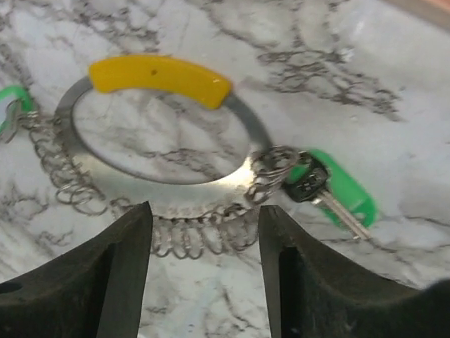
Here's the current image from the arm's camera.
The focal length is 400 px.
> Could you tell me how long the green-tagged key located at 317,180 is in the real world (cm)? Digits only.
5
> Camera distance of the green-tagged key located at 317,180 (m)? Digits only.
0.19
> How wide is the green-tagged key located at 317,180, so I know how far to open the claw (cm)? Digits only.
2
